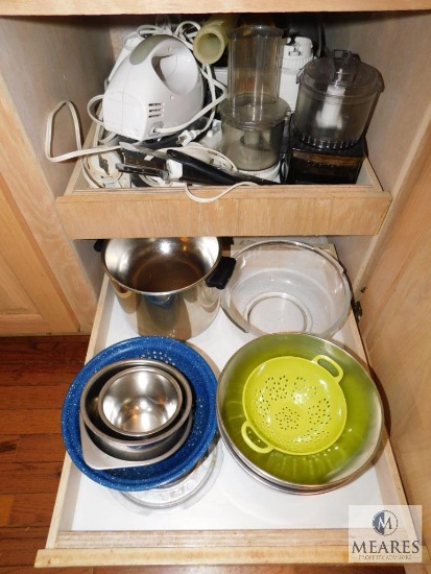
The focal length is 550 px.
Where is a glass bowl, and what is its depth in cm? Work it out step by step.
Location: (287, 289)
Endpoints: (226, 285), (351, 295)
Apparent size = √((351 − 226)² + (295 − 285)²) = 125 px
Actual size ≈ 26.4 cm
Depth = focal length × actual size / apparent size = 550 × 26.4 / 125 = 116.2 cm
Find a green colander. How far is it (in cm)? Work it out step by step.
Location: (293, 405)
Endpoints: (241, 433), (342, 376)
Apparent size = √((342 − 241)² + (433 − 376)²) = 116 px
Actual size ≈ 19.7 cm
Depth = focal length × actual size / apparent size = 550 × 19.7 / 116 = 93.4 cm
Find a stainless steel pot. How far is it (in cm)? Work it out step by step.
Location: (167, 282)
Endpoints: (103, 266), (219, 295)
Apparent size = √((219 − 103)² + (295 − 266)²) = 120 px
Actual size ≈ 23.6 cm
Depth = focal length × actual size / apparent size = 550 × 23.6 / 120 = 108.2 cm
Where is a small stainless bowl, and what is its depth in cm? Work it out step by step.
Location: (137, 445)
Endpoints: (80, 399), (187, 436)
Apparent size = √((187 − 80)² + (436 − 399)²) = 113 px
Actual size ≈ 17.5 cm
Depth = focal length × actual size / apparent size = 550 × 17.5 / 113 = 85.2 cm
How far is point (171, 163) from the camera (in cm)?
96.2
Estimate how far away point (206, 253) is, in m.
1.123
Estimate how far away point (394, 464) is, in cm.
91.6
